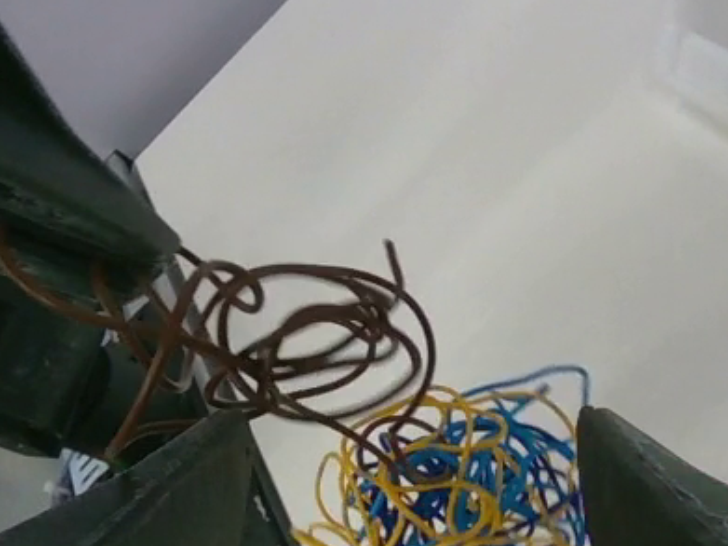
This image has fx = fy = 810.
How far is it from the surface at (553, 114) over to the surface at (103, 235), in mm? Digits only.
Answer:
354
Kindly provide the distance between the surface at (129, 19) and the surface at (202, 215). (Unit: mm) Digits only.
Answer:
195
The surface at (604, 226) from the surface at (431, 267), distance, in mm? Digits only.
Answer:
101
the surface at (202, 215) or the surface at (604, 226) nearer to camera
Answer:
surface at (604, 226)
